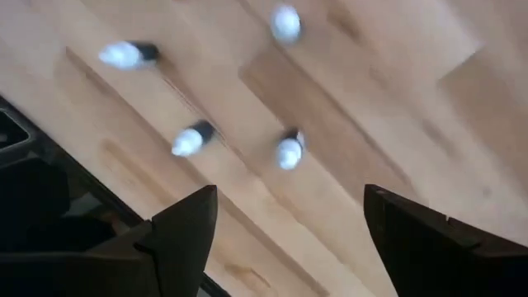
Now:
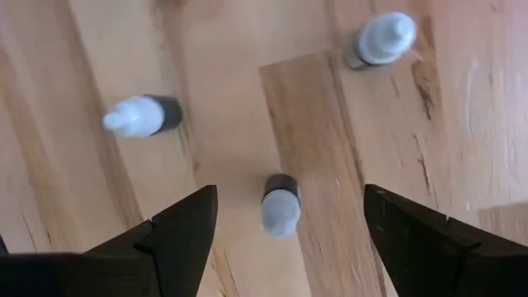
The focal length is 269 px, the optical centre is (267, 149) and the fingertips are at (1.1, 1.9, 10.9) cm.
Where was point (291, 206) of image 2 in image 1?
[294, 148]
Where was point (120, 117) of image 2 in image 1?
[178, 149]
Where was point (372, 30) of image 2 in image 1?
[277, 17]
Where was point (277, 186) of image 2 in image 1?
[283, 137]
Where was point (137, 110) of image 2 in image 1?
[186, 141]
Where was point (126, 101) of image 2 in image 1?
[179, 137]
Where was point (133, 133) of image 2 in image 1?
[189, 153]
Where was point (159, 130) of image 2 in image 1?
[203, 144]
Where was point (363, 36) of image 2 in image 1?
[277, 23]
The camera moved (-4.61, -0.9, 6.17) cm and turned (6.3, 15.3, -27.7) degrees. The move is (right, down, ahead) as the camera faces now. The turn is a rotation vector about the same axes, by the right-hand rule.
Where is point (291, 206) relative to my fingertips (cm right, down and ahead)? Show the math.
Match in image 1: (294, 148)
Lens distortion: small
Without the rotation = (294, 148) rotated by (-6.3, -15.3, 27.7) degrees = (214, 172)
Shift in x = 214 - 291 = -77 px
Pixels from centre = 214 - 267 = -53 px
Depth = (focal length * move right - pixels from centre * move ahead) / shift = (269 * (-4.61) - (-53) * 6.17) / (-77) = (-1240.09 - (-327.01)) / (-77) = -913.08 / (-77) = 11.9 cm
Right of the camera = (x - centre x) * depth / focal length = (291 - 267) * 11.9 / 269 = 1.1 cm
Down from the camera = (y - centre y) * depth / focal length = (206 - 149) * 11.9 / 269 = 2.5 cm
Offset = (right, down, depth) - fingertips = (1.1, 2.5, 11.9) - (1.1, 1.9, 10.9) = (0.0, 0.6, 1.0) cm
Between the fingers? maybe
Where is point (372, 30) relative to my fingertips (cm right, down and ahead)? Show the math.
Match in image 1: (277, 17)
Lens distortion: small
Without the rotation = (277, 17) rotated by (-6.3, -15.3, 27.7) degrees = (259, 53)
Shift in x = 259 - 372 = -113 px
Pixels from centre = 259 - 267 = -8 px
Depth = (focal length * move right - pixels from centre * move ahead) / shift = (269 * (-4.61) - (-8) * 6.17) / (-113) = (-1240.09 - (-49.36)) / (-113) = -1190.73 / (-113) = 10.5 cm
Right of the camera = (x - centre x) * depth / focal length = (372 - 267) * 10.5 / 269 = 4.1 cm
Down from the camera = (y - centre y) * depth / focal length = (30 - 149) * 10.5 / 269 = -4.6 cm
Offset = (right, down, depth) - fingertips = (4.1, -4.6, 10.5) - (1.1, 1.9, 10.9) = (3.0, -6.5, -0.4) cm
Between the fingers? no
